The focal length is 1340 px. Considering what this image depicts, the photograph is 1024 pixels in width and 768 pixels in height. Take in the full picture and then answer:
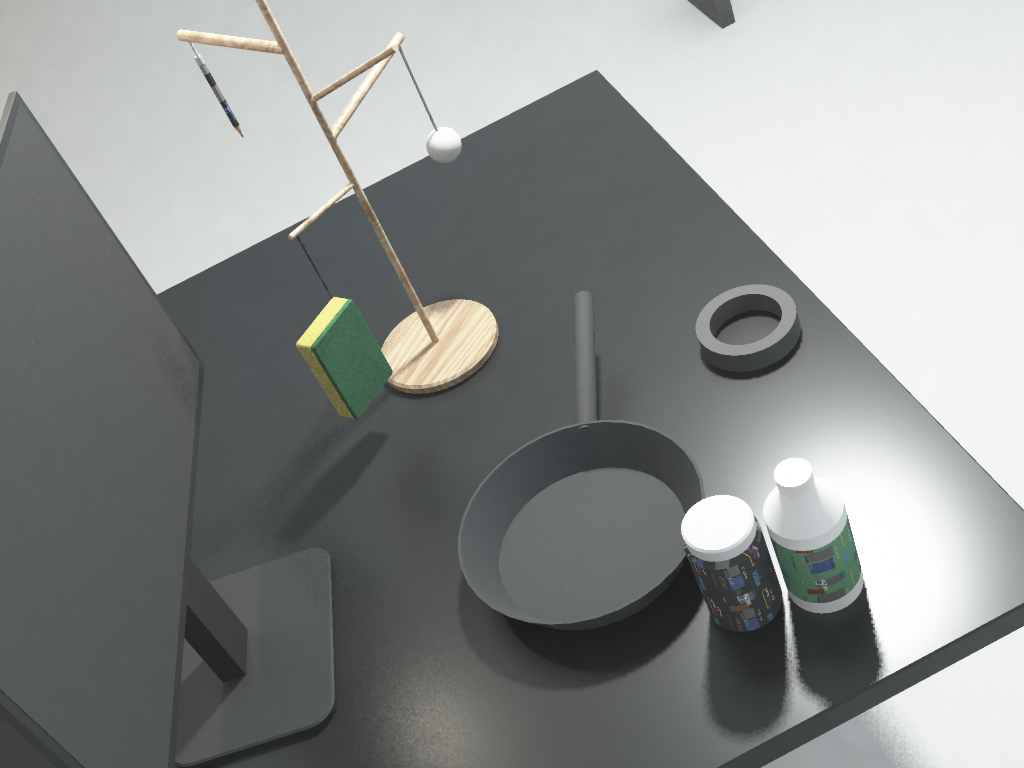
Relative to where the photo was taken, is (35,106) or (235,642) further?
(35,106)

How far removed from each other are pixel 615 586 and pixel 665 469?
5.19 inches

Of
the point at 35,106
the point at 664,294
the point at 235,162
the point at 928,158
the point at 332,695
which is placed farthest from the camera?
the point at 35,106

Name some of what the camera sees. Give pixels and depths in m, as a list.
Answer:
- sponge [345,357]: 1.391 m
- jar [731,563]: 1.086 m

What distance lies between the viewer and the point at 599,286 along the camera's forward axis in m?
1.544

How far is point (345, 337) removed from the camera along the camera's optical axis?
1.386 m

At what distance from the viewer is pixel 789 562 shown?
1105 mm

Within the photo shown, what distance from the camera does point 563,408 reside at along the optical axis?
4.666ft

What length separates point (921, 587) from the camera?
112.6 cm

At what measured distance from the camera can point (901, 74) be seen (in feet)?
9.212

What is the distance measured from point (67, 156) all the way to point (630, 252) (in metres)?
2.744

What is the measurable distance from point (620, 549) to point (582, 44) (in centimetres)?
230.4

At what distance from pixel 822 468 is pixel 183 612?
0.596 m

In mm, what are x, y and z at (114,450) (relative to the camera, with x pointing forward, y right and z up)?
(1156, -343, -57)

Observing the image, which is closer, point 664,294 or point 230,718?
point 230,718

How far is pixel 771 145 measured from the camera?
278.6 cm

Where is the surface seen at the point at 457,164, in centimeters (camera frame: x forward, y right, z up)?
(182.7, -7.4, 29.9)

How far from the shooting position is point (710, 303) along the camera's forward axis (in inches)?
56.07
